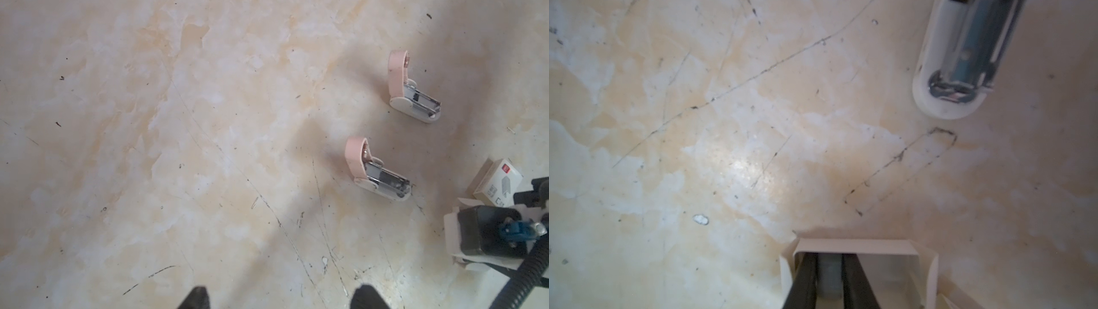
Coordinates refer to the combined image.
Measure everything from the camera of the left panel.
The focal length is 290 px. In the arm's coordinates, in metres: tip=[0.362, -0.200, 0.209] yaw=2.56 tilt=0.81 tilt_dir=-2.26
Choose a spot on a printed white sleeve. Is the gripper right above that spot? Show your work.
Printed white sleeve: at (498, 182)
Where the gripper would land: (255, 268)
Error right in the picture ≈ 0.276 m
Error up in the picture ≈ 0.083 m
Picture right, in the arm's axes = (cos(yaw), sin(yaw)) = (cos(2.56), sin(2.56)) = (-0.836, 0.549)
Picture up, in the arm's axes = (-sin(yaw), cos(yaw)) = (-0.549, -0.836)
Move = error right × picture right + error up × picture up = 0.276 × (-0.836, 0.549) + 0.083 × (-0.549, -0.836) = (-0.276, 0.082) m
New position = tip + move = (0.362, -0.200) + (-0.276, 0.082) = (0.086, -0.118) m
Distance to move = √((-0.276)² + 0.082²) = 0.288 m
Lined up (within 0.02 m)? 0.288 ≥ 0.02, so no
